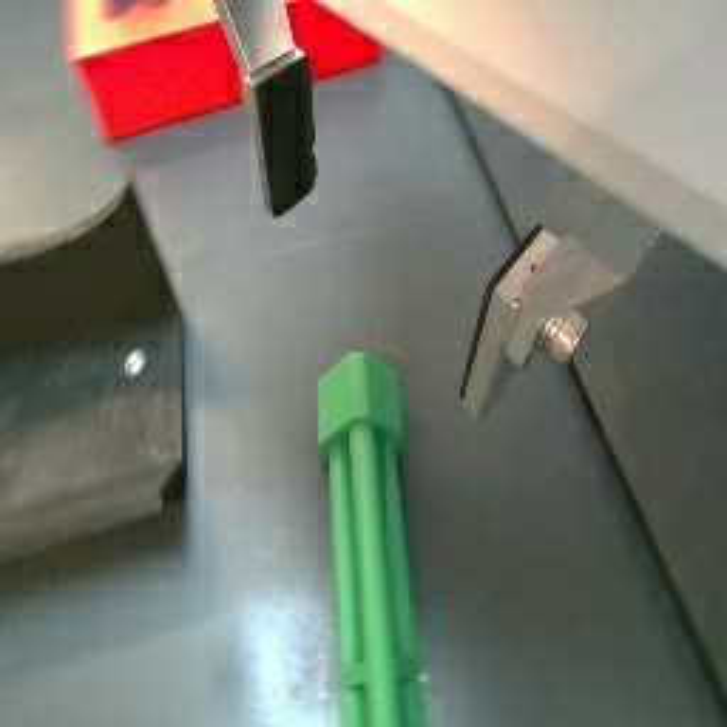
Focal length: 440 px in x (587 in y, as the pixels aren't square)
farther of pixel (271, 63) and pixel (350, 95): pixel (350, 95)
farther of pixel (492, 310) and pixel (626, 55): pixel (492, 310)
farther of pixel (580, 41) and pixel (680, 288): pixel (680, 288)
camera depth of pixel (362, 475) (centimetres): 18.4
